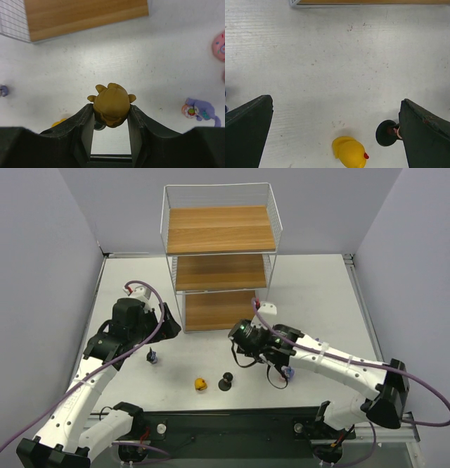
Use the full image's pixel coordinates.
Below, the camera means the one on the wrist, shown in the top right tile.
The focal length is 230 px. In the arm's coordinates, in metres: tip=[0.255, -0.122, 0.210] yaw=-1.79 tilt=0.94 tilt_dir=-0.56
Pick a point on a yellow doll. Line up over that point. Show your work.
Yellow doll: pixel (350, 153)
Where the gripper would land: (282, 83)
Gap right in the image ≈ 0.087 m
Gap up in the image ≈ -0.096 m
Image right, in the arm's axes = (cos(yaw), sin(yaw)) = (cos(-1.79), sin(-1.79)) = (-0.217, -0.976)
Image up, in the arm's axes = (-sin(yaw), cos(yaw)) = (0.976, -0.217)
Move = gap right · image right + gap up · image up = 0.087 · (-0.217, -0.976) + (-0.096) · (0.976, -0.217) = (-0.113, -0.064) m
Goal = tip + move = (0.255, -0.122) + (-0.113, -0.064) = (0.142, -0.186) m
Distance to move = √((-0.113)² + (-0.064)²) = 0.130 m
Lined up before moving (within 0.02 m)? 0.130 ≥ 0.02, so no
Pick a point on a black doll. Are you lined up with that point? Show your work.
Black doll: pixel (385, 133)
Where the gripper would land: (282, 83)
Gap right in the image ≈ 0.175 m
Gap up in the image ≈ -0.088 m
Image right, in the arm's axes = (cos(yaw), sin(yaw)) = (cos(-1.79), sin(-1.79)) = (-0.217, -0.976)
Image up, in the arm's axes = (-sin(yaw), cos(yaw)) = (0.976, -0.217)
Move = gap right · image right + gap up · image up = 0.175 · (-0.217, -0.976) + (-0.088) · (0.976, -0.217) = (-0.124, -0.152) m
Goal = tip + move = (0.255, -0.122) + (-0.124, -0.152) = (0.131, -0.274) m
Distance to move = √((-0.124)² + (-0.152)²) = 0.196 m
Lined up (within 0.02 m)? 0.196 ≥ 0.02, so no
